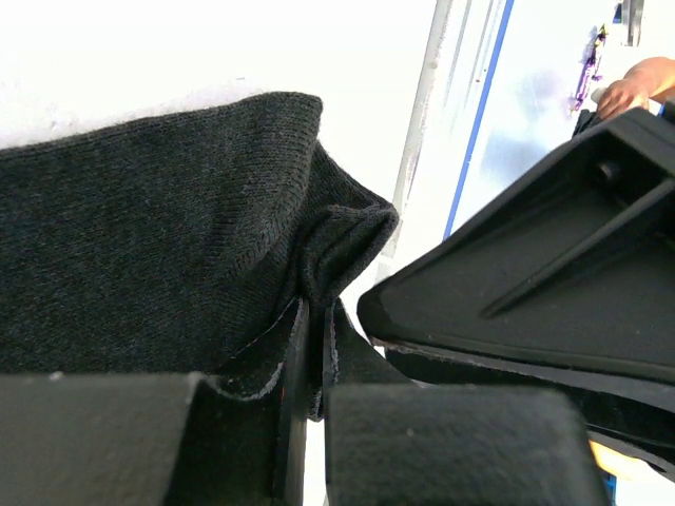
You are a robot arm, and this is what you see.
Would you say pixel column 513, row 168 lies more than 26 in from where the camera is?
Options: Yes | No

No

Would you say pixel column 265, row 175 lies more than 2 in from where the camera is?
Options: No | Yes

Yes

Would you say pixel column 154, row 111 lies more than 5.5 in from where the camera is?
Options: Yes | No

No

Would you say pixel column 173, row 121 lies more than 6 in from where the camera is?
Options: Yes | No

No

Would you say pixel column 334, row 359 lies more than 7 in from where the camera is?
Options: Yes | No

No

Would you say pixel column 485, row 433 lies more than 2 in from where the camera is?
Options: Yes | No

No

